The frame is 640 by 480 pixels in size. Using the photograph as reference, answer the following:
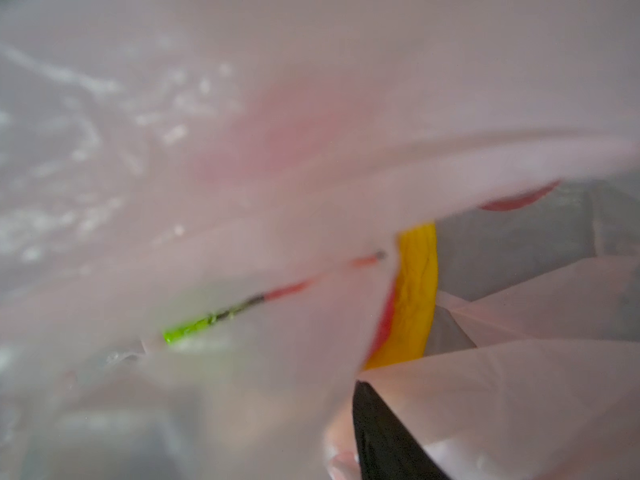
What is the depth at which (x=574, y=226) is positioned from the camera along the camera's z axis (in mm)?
203

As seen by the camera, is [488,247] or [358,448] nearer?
[358,448]

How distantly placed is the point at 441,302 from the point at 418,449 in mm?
139

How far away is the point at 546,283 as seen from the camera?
19.6 cm

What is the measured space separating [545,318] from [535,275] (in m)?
0.025

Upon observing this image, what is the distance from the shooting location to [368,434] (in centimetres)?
8.1

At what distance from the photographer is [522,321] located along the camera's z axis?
0.192 m

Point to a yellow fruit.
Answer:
(415, 291)

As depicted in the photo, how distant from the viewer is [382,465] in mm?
73

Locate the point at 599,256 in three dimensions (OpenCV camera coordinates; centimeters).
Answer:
(17.3, 1.0, 19.9)

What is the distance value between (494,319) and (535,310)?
25 millimetres

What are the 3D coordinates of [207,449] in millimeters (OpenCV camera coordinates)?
(-66, 115, 149)

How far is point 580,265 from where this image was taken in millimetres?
198

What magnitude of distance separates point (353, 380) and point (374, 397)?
0.103m

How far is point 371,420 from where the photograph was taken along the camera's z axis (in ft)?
0.258

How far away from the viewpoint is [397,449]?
6.7cm
